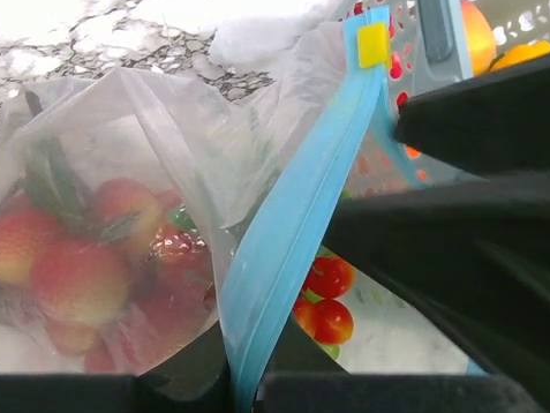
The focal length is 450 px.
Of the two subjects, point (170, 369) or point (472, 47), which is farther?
point (472, 47)

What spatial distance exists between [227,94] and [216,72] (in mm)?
17

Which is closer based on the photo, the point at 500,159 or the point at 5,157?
the point at 500,159

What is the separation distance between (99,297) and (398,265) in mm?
170

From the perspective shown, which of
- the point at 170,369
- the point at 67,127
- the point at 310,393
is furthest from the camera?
the point at 67,127

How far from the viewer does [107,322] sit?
0.223 m

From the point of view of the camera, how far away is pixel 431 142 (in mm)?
151

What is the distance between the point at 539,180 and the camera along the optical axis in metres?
0.080

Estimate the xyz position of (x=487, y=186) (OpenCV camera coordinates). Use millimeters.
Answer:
(41, -4, 86)

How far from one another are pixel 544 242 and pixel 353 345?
0.948 feet

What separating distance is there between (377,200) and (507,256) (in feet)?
0.094

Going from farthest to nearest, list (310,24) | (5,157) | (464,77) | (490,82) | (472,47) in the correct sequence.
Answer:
(310,24) → (472,47) → (5,157) → (464,77) → (490,82)

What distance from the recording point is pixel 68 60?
292 millimetres

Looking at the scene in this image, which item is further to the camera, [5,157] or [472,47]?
[472,47]

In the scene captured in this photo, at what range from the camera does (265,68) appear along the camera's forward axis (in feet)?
1.166

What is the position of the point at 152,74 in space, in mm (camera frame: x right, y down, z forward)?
(-81, -87, 306)

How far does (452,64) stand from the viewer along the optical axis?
0.671 feet

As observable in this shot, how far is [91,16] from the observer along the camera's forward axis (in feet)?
0.995

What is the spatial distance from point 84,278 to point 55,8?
0.592 ft

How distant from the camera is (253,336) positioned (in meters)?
0.094

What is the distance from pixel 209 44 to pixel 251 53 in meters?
0.034

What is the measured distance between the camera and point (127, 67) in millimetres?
308

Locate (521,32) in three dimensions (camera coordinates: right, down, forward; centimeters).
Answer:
(19.2, -13.5, 35.7)
